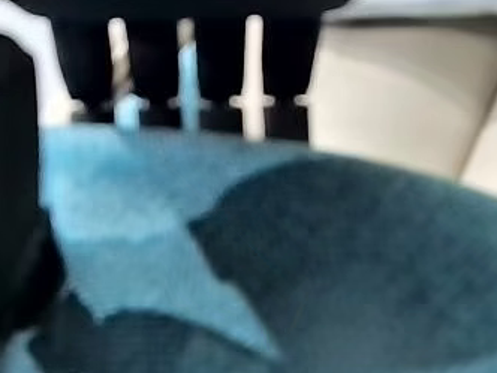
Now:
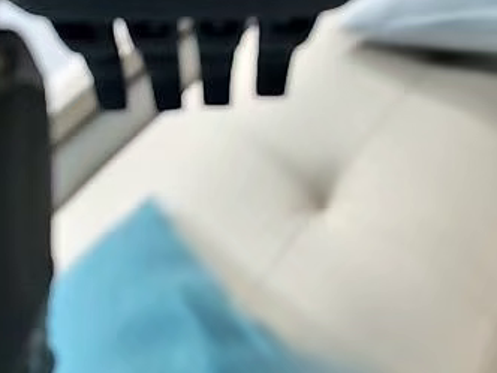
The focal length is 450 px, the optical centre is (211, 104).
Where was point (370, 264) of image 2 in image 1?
hidden
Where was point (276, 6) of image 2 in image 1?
on the gripper
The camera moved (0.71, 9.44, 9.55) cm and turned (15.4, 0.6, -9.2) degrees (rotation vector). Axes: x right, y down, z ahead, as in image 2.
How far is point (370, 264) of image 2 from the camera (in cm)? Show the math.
Same point in image 1: hidden, so can't triangulate
Depth by eye ≈ 32.0 cm
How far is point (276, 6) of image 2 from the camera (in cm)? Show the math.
Same point in image 1: it moves with the camera, so can't triangulate
Depth by eye ≈ 7.5 cm
